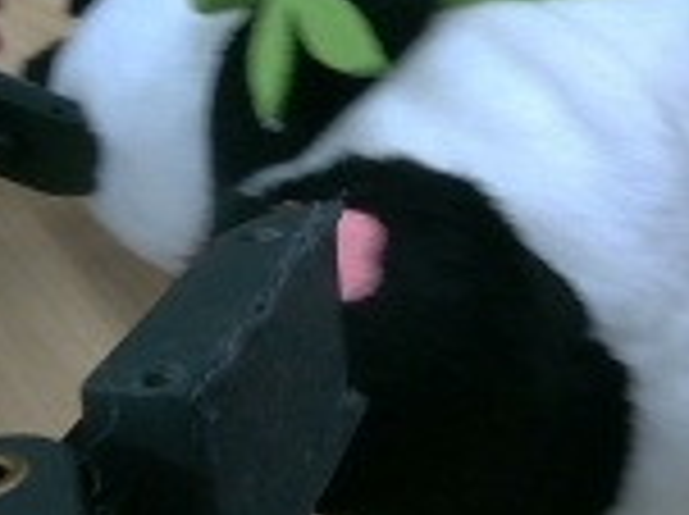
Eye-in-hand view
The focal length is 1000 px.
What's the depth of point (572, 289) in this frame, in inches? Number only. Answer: 5.9
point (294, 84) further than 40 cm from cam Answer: No
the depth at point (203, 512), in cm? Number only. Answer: 7.2
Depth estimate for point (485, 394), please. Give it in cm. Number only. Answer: 13.9
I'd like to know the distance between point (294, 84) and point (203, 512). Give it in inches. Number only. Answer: 4.8
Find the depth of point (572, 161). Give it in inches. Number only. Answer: 6.1
